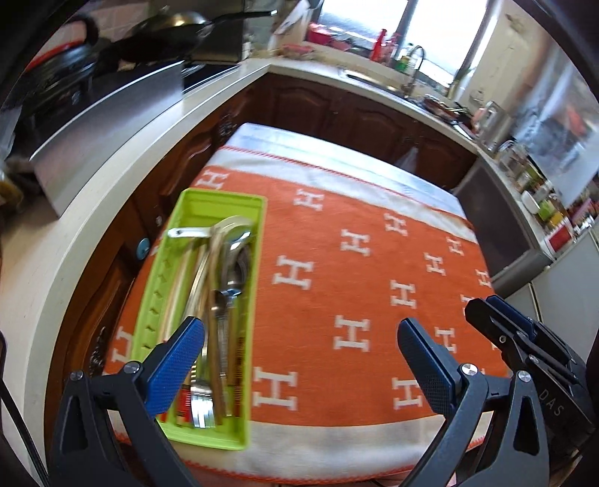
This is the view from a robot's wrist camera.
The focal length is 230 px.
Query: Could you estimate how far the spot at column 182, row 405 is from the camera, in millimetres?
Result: Estimated at 178 mm.
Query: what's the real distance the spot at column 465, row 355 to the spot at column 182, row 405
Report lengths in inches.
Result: It's about 16.5 in.
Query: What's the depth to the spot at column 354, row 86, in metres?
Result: Somewhere near 0.740 m.
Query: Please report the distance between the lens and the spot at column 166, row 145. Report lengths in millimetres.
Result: Looks like 291 mm.
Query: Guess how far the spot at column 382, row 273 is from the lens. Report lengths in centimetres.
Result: About 34.0 cm from the camera.
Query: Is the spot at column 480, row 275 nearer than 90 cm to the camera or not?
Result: yes
